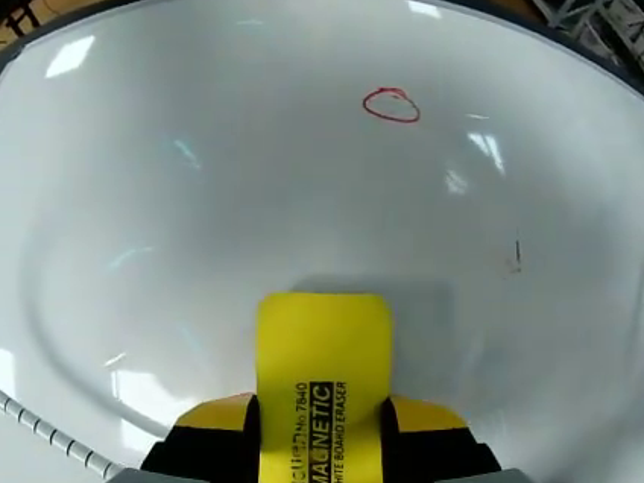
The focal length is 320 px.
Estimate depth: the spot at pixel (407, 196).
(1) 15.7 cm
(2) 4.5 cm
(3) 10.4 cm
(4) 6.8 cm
1

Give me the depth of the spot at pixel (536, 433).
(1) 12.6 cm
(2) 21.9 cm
1

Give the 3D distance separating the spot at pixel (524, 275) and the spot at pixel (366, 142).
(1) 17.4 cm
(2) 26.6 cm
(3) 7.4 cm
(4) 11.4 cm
4

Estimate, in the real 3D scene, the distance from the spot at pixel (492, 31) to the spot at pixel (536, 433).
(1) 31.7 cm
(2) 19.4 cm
1

